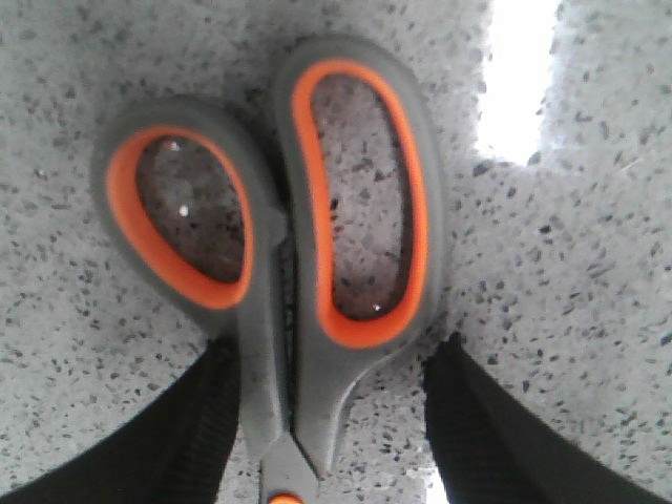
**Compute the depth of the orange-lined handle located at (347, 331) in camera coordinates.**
12.1 centimetres.

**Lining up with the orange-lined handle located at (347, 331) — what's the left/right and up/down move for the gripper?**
Right: 0.3 centimetres and up: 0.7 centimetres.

